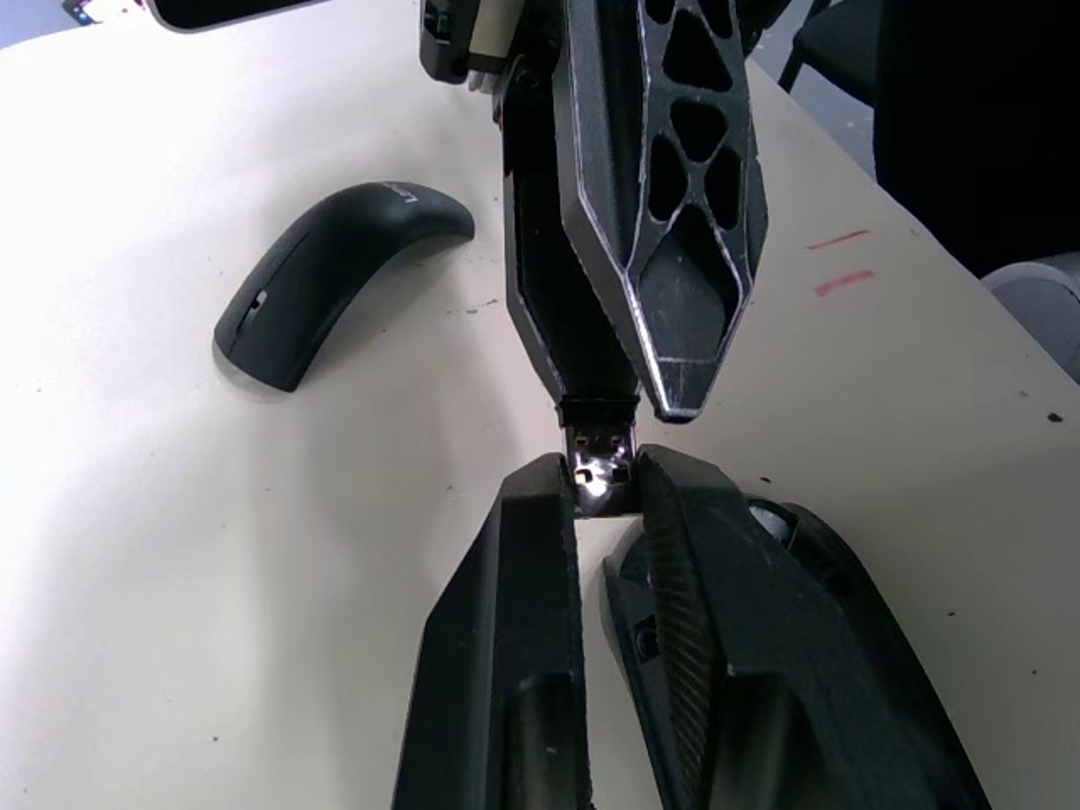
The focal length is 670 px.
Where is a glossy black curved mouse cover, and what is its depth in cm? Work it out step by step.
Location: (297, 291)
Edge pixels: (230, 360), (429, 189)
Apparent span = √((429 − 230)² + (360 − 189)²) = 262 px
True span ≈ 10.0 cm
Depth = focal length × true span ÷ apparent span = 670 × 10.0 ÷ 262 = 25.6 cm
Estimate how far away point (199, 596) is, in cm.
19.8
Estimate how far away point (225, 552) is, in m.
0.205
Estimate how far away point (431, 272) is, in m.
0.268
